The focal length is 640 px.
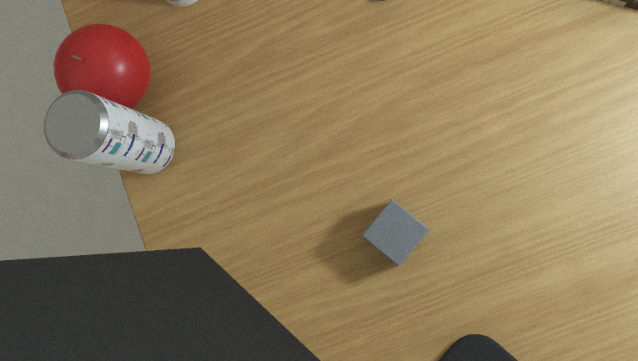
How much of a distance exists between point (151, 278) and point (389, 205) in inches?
9.35

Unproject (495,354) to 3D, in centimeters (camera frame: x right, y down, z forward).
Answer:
(14.7, 14.5, 52.9)

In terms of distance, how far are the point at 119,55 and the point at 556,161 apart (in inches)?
15.19

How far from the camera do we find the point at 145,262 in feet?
1.168

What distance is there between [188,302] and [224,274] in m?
0.093

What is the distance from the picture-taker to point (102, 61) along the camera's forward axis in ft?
1.784

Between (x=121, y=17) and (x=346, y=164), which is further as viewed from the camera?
(x=121, y=17)

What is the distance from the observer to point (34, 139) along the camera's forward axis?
1.605 m

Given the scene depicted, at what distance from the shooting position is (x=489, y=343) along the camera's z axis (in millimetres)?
531

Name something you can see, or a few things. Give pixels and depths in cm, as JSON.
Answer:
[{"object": "can", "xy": [107, 133], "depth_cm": 47.8}, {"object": "block", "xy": [395, 233], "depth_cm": 52.2}]

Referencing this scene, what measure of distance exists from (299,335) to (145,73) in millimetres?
273

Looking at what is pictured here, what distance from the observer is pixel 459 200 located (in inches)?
21.81

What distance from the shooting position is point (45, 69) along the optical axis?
5.299 feet

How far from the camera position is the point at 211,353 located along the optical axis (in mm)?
316

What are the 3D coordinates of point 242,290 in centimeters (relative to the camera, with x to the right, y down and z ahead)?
(-5.3, 7.6, 44.2)

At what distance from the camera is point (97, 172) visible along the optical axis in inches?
61.70
